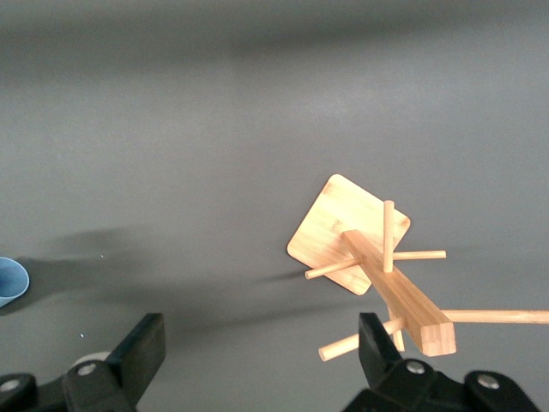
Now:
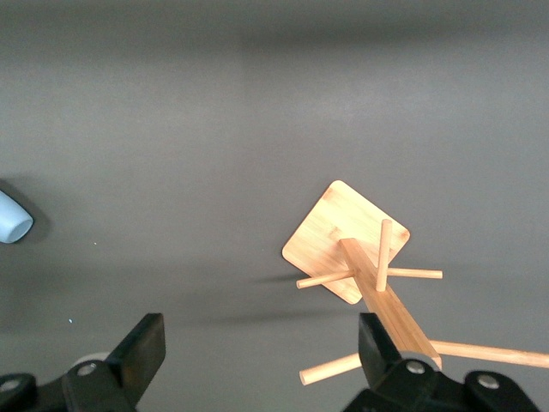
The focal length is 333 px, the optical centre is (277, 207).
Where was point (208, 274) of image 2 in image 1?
[215, 277]
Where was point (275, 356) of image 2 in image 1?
[288, 354]
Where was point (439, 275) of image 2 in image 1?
[443, 255]
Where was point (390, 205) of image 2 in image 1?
[389, 195]
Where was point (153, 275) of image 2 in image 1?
[161, 282]
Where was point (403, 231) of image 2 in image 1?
[404, 219]
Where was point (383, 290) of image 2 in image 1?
[390, 271]
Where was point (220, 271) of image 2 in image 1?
[228, 273]
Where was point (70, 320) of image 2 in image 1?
[82, 335]
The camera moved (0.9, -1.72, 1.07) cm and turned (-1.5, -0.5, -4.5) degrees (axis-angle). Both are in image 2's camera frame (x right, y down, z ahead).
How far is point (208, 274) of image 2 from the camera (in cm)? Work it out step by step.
Same point in image 1: (215, 277)
Lens distortion: small
With the camera's turn undone = (215, 277) rotated by (1.5, 0.5, 4.5) degrees = (213, 263)
Shift in y = 263 − 274 = -11 px
Pixels from centre = 263 − 207 = 56 px
Depth = (focal length × move down − pixels from centre × move ahead) ÷ shift = (333 × (-1.72) − 56 × 1.07) ÷ (-11) = (-572.76 − 59.92) ÷ (-11) = -632.68 ÷ (-11) = 57.5 cm
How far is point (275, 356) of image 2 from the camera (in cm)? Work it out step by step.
Same point in image 1: (288, 354)
Lens distortion: small
With the camera's turn undone = (288, 354) rotated by (1.5, 0.5, 4.5) degrees = (280, 344)
Shift in y = 344 − 356 = -12 px
Pixels from centre = 344 − 207 = 137 px
Depth = (focal length × move down − pixels from centre × move ahead) ÷ shift = (333 × (-1.72) − 137 × 1.07) ÷ (-12) = (-572.76 − 146.59) ÷ (-12) = -719.35 ÷ (-12) = 59.9 cm
